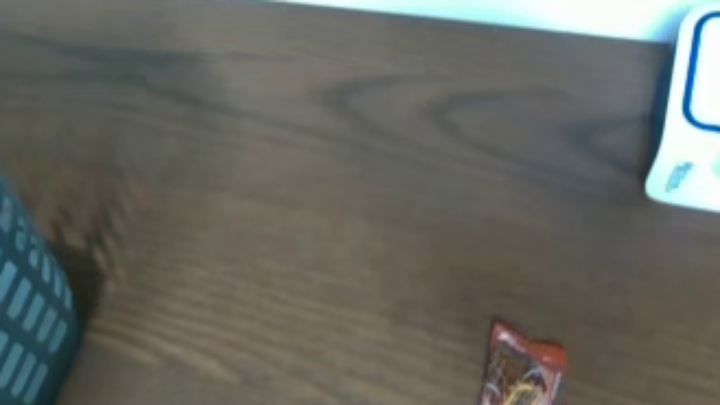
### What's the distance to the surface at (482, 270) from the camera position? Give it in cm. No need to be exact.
52 centimetres or so.

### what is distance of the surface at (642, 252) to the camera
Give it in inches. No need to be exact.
That's 21 inches.

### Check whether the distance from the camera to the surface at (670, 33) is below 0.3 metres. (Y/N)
N

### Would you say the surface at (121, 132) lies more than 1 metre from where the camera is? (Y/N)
N

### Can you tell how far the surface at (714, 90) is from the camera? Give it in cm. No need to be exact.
Looks like 50 centimetres.

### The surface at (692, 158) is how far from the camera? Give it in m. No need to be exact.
Roughly 0.49 metres.

